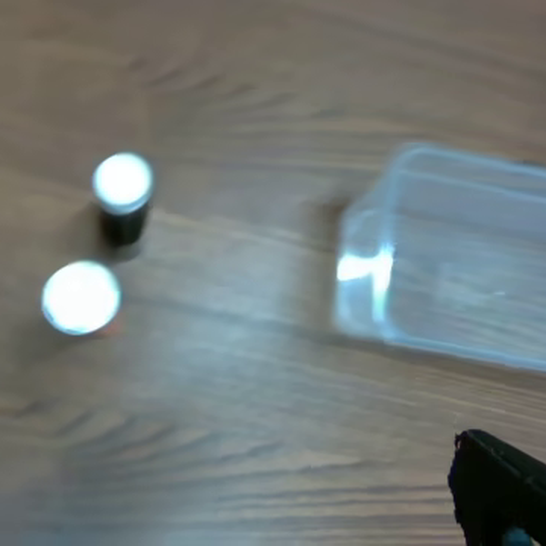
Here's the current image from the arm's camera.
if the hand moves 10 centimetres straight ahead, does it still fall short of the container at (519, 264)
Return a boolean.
true
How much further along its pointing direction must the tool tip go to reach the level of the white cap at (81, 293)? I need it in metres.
Around 0.133 metres to go.
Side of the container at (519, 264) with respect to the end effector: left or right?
The container at (519, 264)? right.
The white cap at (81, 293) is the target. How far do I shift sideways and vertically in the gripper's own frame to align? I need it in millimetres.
Move the gripper 63 millimetres to the left and 38 millimetres down.
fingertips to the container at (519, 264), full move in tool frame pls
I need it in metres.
The hand-frame displacement from the fingertips to the container at (519, 264) is 0.264 metres to the right, 0.107 metres down and 0.315 metres forward.
